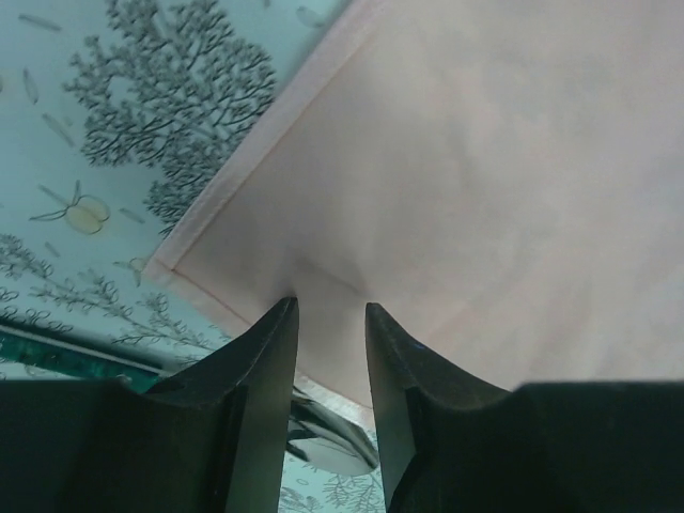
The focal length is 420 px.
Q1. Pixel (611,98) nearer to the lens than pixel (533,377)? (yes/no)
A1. yes

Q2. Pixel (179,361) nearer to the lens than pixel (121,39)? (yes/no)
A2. no

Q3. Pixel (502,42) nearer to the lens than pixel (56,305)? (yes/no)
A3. yes

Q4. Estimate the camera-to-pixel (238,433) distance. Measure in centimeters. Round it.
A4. approx. 6 cm

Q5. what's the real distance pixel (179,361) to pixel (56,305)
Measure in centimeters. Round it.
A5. approx. 5 cm

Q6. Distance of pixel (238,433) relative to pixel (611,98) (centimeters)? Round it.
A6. approx. 13 cm

